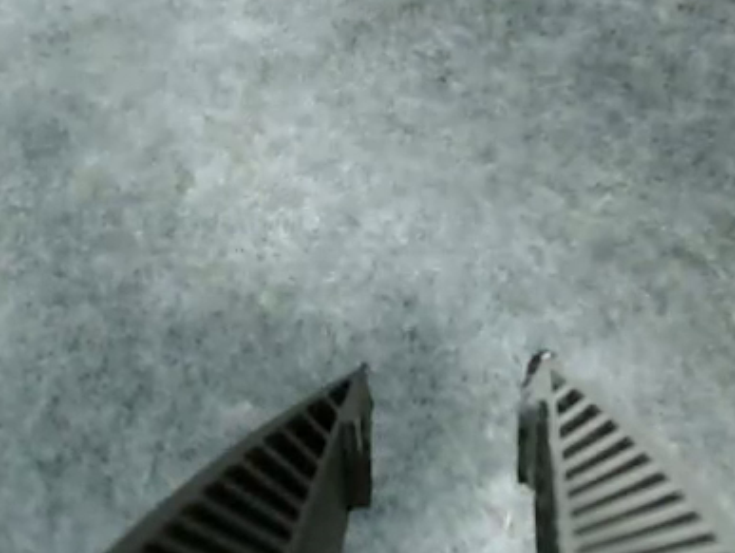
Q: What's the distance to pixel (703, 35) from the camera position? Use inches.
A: 6.1 inches
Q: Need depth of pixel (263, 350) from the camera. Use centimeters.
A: 16.2 centimeters
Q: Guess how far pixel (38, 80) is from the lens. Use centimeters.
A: 18.9 centimeters
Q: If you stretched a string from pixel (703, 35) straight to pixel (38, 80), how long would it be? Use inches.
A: 5.4 inches
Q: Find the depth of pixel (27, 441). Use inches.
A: 6.7 inches
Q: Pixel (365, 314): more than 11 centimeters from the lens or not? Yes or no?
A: yes
